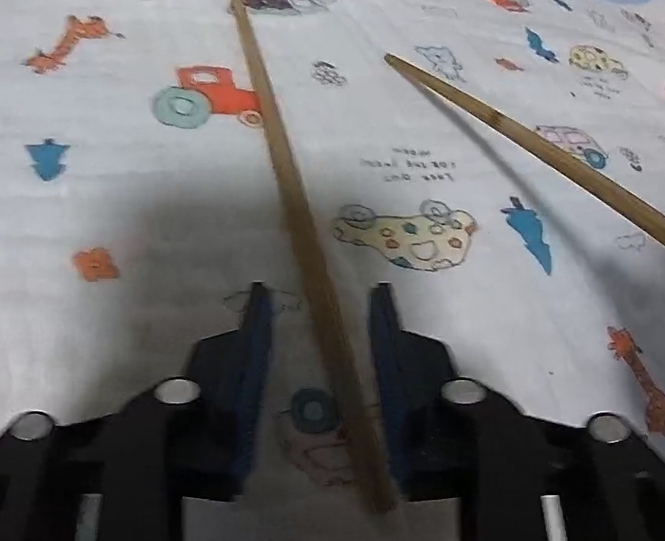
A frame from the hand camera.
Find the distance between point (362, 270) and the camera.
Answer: 15.3 cm.
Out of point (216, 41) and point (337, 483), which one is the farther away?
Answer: Point (216, 41).
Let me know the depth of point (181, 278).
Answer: 13.8 cm.
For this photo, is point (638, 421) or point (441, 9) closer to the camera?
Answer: Point (638, 421).
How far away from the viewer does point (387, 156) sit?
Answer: 17.9 cm.
